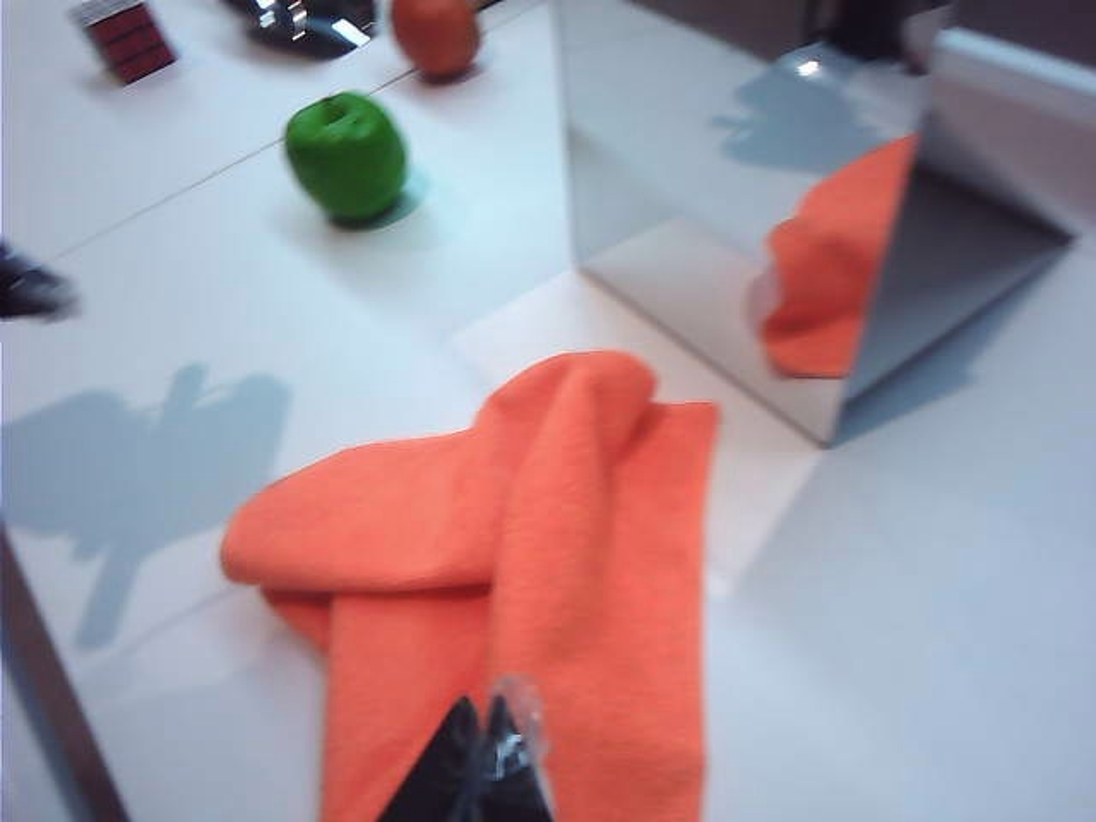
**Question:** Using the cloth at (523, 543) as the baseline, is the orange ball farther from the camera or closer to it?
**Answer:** farther

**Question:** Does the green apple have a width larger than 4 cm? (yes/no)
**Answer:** yes

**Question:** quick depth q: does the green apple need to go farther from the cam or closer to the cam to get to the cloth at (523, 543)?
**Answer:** closer

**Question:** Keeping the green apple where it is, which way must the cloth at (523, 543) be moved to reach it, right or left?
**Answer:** left

